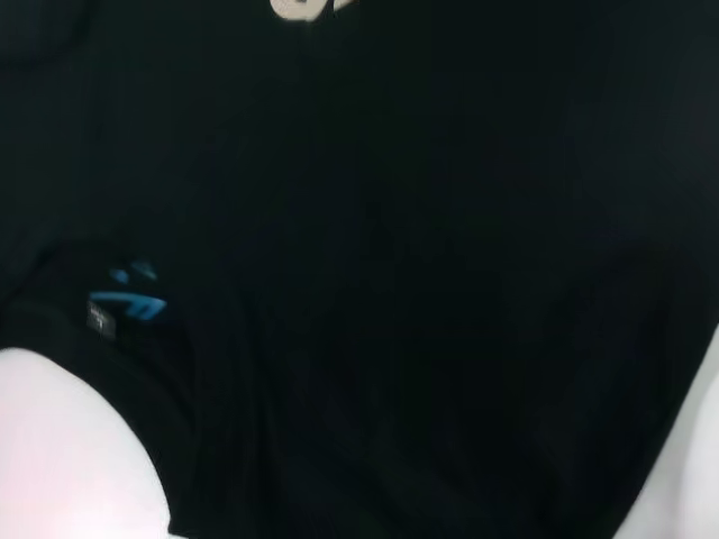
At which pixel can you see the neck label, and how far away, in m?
[125,300], 0.311 m

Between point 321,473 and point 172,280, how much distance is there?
0.109 meters

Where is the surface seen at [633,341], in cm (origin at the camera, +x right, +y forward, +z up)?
(8.4, 21.6, -2.2)

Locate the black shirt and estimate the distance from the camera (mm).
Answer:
[392, 282], 254 mm

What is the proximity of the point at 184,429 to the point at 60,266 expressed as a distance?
0.363 feet

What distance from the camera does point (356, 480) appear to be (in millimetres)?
249

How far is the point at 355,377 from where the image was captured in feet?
0.836

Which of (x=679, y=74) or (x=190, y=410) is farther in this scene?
(x=190, y=410)

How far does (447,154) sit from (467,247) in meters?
0.036

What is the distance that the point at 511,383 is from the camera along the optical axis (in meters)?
0.230

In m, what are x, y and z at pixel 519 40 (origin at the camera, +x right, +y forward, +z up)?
(0.055, 0.247, 0.083)

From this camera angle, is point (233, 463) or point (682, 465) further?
point (233, 463)

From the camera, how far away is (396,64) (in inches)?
10.54

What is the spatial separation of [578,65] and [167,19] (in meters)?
0.198

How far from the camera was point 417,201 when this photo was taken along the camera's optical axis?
0.833 feet

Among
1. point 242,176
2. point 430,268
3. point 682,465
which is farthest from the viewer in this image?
point 242,176

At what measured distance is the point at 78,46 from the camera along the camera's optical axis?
1.159 ft

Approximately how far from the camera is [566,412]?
0.726 ft

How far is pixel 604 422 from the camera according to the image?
216mm
